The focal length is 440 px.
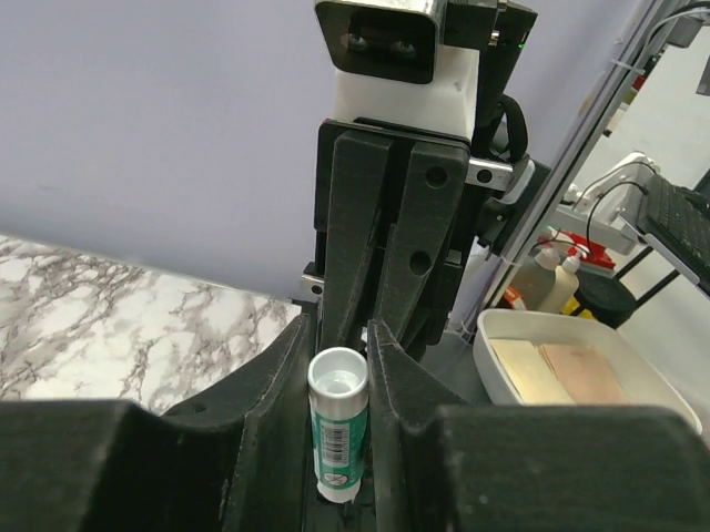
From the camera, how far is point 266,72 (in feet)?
2.01

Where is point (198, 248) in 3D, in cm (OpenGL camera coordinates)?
(-28.3, 4.0, -76.6)

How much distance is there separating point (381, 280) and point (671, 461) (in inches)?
5.52

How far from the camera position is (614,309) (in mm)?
1594

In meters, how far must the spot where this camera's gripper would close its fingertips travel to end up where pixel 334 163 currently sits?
0.06

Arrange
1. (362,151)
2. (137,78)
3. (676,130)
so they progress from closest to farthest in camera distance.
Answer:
(362,151)
(137,78)
(676,130)

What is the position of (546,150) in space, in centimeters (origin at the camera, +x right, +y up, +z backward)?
(29.3, 18.9, -67.3)

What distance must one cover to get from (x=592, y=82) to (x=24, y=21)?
0.78 metres

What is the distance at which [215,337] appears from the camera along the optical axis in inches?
25.87

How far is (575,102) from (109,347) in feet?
2.45

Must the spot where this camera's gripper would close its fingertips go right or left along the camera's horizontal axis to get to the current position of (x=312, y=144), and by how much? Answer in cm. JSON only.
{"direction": "left", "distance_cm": 6.4}

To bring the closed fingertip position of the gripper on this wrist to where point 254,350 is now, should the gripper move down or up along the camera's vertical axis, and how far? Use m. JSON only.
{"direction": "down", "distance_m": 0.102}

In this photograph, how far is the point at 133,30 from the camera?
0.58 metres

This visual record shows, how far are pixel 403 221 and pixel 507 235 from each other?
1.297 feet

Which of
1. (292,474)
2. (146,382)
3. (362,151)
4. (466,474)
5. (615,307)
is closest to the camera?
(466,474)

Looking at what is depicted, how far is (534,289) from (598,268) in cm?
59.8

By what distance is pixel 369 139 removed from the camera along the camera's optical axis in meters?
0.16

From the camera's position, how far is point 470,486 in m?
0.03

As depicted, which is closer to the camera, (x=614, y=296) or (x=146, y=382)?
(x=146, y=382)

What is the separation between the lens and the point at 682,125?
2.50 m

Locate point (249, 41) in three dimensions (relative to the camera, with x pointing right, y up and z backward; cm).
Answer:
(-14.9, 31.4, -58.9)

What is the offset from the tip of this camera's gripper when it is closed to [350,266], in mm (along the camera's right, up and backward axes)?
(3, 21, -20)

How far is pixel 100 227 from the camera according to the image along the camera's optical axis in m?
0.74

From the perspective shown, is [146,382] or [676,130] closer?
[146,382]

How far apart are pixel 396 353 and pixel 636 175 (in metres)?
0.77

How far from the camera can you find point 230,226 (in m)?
0.74

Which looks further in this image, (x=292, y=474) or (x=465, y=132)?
(x=465, y=132)
